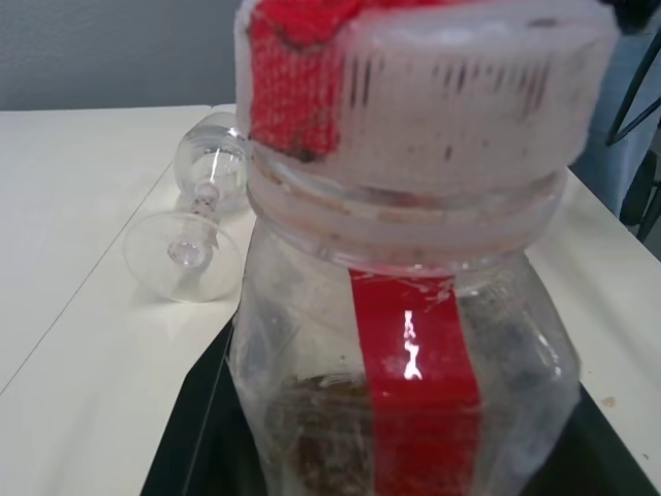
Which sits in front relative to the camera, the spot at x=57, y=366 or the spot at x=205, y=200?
The spot at x=57, y=366
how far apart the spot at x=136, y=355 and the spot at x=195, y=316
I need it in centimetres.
4.3 cm
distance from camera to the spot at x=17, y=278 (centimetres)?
31.1 cm
